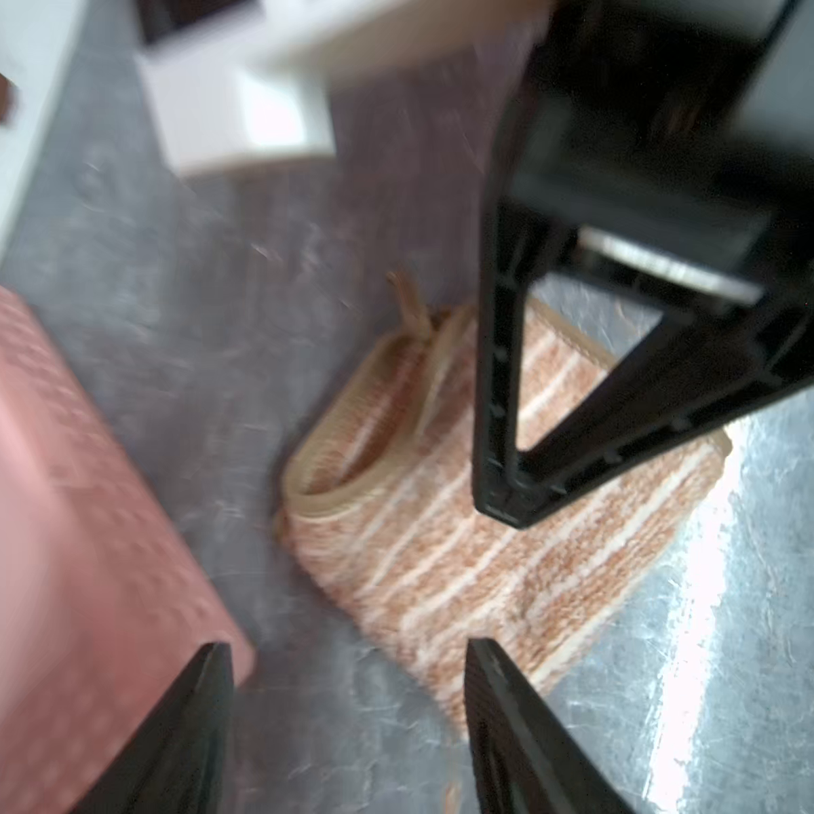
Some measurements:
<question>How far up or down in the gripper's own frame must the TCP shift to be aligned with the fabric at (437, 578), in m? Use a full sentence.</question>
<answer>The up/down offset of the fabric at (437, 578) from the tool axis, in the gripper's frame, is 0.045 m down.</answer>
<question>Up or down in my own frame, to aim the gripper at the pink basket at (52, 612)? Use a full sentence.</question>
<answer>For pointing at the pink basket at (52, 612), the required vertical shift in the gripper's frame is down.</answer>
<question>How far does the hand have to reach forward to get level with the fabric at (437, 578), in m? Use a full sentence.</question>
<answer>Along the gripper's pointing direction, the fabric at (437, 578) lies ahead of the fingertips by 0.064 m.</answer>
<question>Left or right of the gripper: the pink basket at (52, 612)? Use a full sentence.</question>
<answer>To center on the pink basket at (52, 612), the arm must translate left.</answer>
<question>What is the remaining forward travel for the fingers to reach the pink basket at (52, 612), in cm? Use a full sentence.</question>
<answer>The fingertips would come level with the pink basket at (52, 612) after a forward move of 9.3 cm.</answer>
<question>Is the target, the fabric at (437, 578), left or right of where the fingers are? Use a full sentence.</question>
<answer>In this image, the fabric at (437, 578) sits on the gripper's right.</answer>
